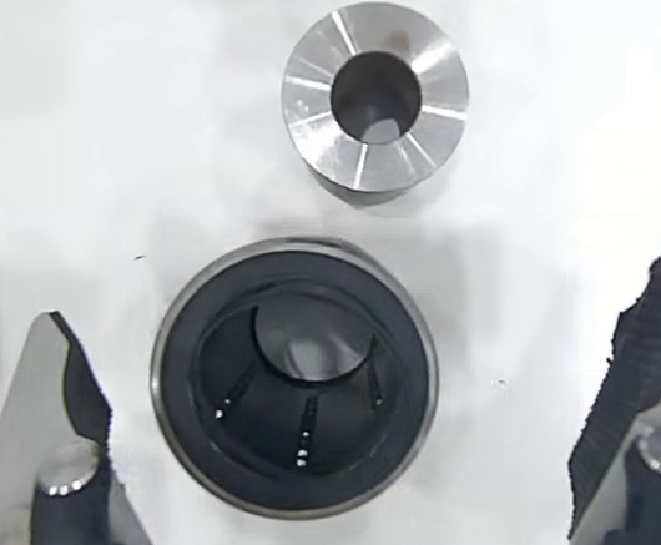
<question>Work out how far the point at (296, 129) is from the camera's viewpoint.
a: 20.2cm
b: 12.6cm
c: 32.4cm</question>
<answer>b</answer>
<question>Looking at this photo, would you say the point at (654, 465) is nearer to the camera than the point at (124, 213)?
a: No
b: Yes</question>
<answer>b</answer>
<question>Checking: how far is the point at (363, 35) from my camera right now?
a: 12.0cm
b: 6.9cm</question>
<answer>a</answer>
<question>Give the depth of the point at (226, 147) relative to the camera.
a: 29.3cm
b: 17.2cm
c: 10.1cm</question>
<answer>b</answer>
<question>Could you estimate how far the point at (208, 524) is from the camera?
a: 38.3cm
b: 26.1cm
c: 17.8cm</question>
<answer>c</answer>
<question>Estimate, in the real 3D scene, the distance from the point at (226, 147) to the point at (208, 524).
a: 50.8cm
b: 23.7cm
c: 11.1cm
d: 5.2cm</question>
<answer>c</answer>
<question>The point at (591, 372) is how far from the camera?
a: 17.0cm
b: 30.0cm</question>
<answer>a</answer>
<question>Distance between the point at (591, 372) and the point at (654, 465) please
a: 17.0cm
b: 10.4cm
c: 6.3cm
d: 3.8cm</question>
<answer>b</answer>
